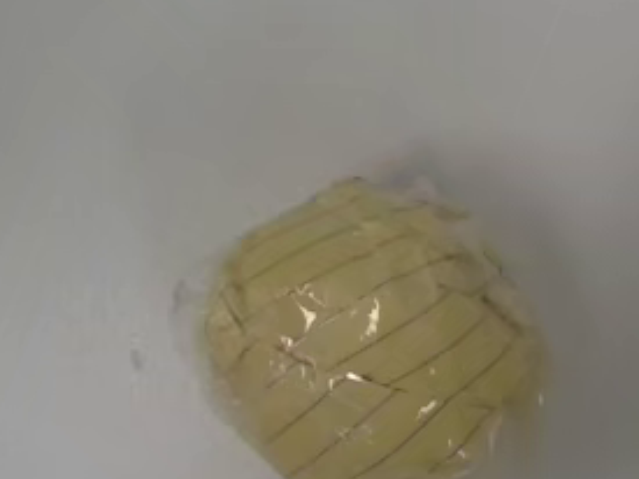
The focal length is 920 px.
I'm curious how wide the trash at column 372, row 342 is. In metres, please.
Approximately 0.060 m
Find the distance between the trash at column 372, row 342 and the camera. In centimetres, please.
Approximately 16.5 cm
